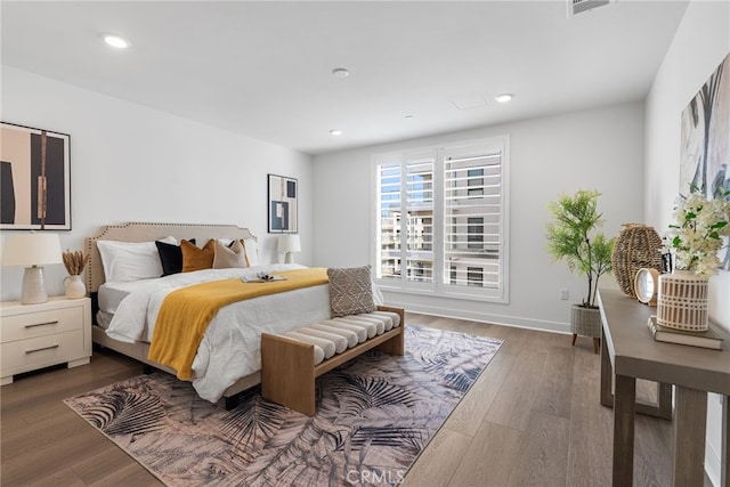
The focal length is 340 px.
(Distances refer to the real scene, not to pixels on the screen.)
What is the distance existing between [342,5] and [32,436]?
9.92 feet

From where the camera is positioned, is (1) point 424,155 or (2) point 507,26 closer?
(2) point 507,26

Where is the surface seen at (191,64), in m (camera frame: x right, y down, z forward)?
(-1.39, -1.43, 2.70)

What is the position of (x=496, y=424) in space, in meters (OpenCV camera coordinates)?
(0.79, 1.09, 2.03)

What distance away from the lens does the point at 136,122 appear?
3.54m

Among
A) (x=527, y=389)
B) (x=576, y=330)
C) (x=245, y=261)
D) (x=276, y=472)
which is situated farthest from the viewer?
(x=245, y=261)

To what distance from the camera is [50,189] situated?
2951mm

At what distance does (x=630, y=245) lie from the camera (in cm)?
206

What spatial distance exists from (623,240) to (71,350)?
13.8 ft

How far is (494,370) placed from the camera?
2826 millimetres

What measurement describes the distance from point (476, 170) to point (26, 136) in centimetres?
451

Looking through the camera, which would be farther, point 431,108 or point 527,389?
point 431,108

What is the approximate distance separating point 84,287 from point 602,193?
5175 millimetres

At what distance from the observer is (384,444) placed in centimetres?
185

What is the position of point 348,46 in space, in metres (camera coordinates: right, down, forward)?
(-0.12, -1.42, 2.43)

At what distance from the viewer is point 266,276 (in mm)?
2908

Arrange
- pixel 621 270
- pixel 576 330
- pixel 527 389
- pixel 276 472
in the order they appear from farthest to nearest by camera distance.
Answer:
pixel 576 330
pixel 527 389
pixel 621 270
pixel 276 472

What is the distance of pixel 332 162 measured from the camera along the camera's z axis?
5.64 m

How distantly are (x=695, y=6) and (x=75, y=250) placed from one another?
16.1 feet

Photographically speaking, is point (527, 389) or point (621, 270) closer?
point (621, 270)

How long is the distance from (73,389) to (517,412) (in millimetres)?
3103

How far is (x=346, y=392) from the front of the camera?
2410mm

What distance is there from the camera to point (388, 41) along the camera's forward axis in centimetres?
237
